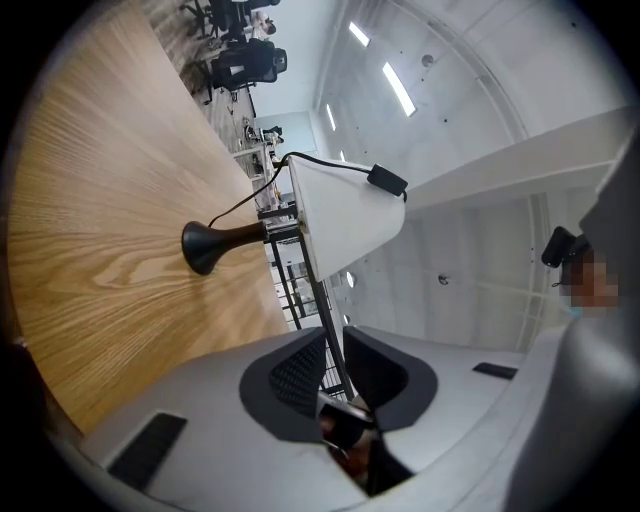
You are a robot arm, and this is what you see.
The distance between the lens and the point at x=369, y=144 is 3.7 m.
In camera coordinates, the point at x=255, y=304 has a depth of 0.5 m.
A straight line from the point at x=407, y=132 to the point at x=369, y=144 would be 1.4 m long.
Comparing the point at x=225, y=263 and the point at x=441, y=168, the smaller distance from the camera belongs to the point at x=225, y=263.
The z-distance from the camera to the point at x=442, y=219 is 2.3 m.
